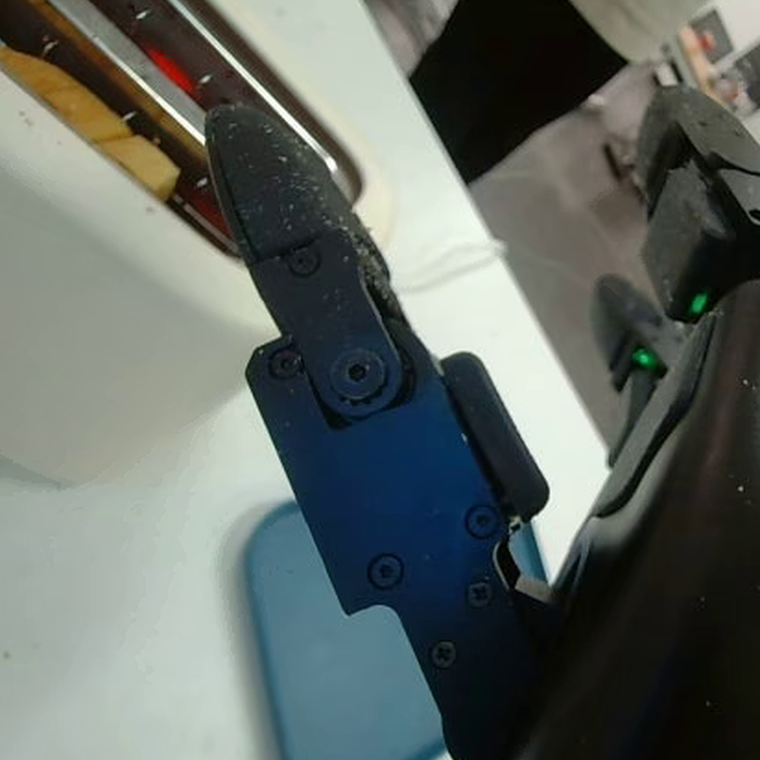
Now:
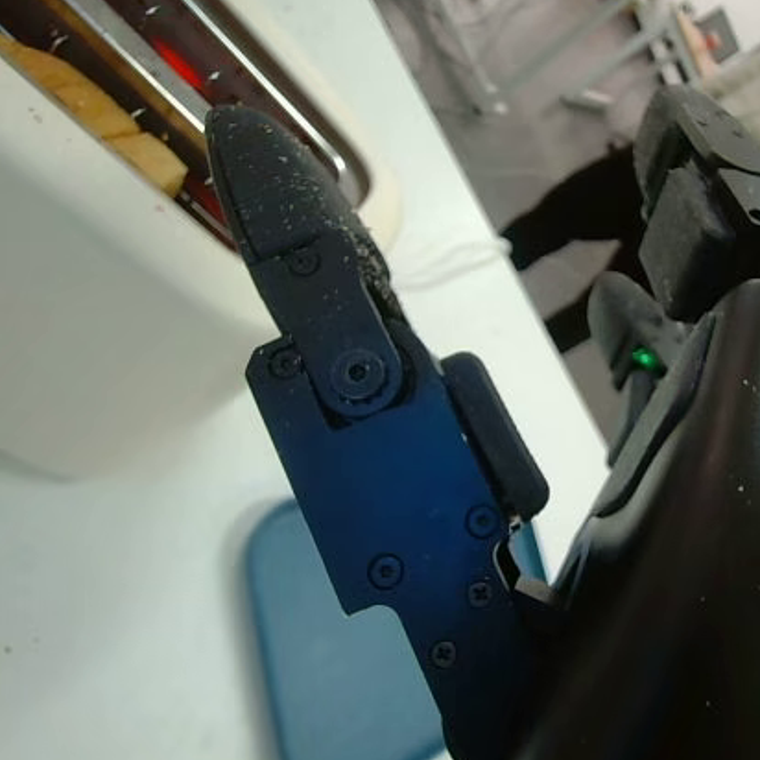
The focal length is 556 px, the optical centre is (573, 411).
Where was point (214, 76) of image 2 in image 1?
[205, 80]
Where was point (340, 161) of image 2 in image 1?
[332, 162]
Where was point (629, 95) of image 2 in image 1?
[625, 96]
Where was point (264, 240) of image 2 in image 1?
on the gripper
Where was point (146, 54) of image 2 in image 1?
[136, 58]
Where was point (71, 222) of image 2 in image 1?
[62, 225]
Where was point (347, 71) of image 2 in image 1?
[341, 75]
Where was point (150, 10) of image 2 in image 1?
[140, 14]
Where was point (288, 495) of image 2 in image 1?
[289, 496]
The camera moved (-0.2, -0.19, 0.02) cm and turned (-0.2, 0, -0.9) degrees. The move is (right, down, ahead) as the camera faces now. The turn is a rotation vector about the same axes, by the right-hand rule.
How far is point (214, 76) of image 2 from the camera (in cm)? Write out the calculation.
Same point in image 1: (205, 80)
Lens distortion: small
Corrected for the turn = (205, 80) rotated by (0.2, 0, 0.9) degrees = (209, 72)
Shift in x = 209 - 214 = -5 px, too small to triangulate
Depth by eye ≈ 19.6 cm
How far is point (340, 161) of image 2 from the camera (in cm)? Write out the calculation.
Same point in image 1: (332, 162)
Lens distortion: small
Corrected for the turn = (332, 162) rotated by (0.2, 0, 0.9) degrees = (336, 156)
Shift in y = 156 - 161 = -5 px, too small to triangulate
Depth by eye ≈ 21.5 cm
